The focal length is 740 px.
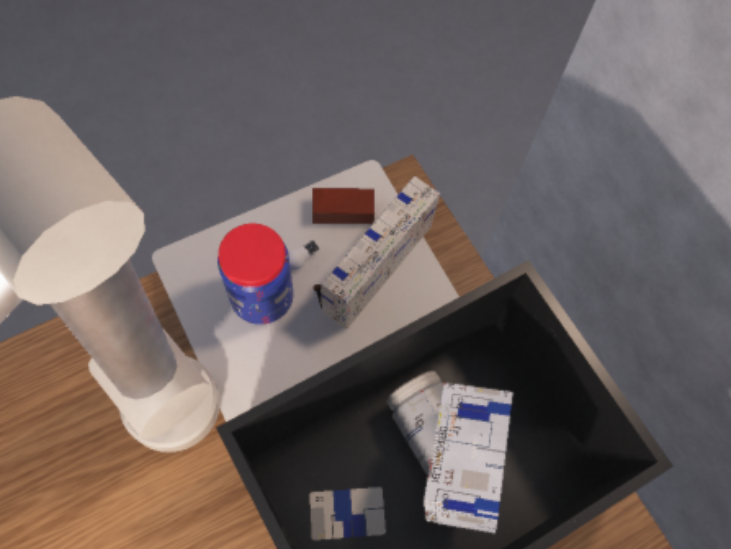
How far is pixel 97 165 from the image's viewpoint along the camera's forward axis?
455 millimetres

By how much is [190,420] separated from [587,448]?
473 millimetres

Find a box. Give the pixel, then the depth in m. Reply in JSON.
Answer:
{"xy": [468, 458], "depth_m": 0.735}

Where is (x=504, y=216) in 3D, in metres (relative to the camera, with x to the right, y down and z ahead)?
(0.285, -0.119, 1.521)

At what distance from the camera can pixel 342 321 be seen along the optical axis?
3.086ft

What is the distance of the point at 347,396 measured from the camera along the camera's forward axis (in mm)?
874

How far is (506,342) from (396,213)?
8.71 inches

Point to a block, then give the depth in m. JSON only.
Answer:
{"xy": [342, 205], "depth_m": 0.996}

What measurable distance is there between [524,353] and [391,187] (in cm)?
30.0

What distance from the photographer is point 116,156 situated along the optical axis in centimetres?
202.6

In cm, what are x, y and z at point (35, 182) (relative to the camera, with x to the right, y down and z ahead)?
(-18.6, -5.2, 42.3)

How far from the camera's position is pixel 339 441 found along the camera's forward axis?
2.951 ft

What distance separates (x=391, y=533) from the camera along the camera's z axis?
0.86 m

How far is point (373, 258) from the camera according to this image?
0.90 m

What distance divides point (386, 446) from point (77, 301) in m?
0.48

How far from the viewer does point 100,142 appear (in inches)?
80.30

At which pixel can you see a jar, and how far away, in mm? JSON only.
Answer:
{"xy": [255, 273], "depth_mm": 838}
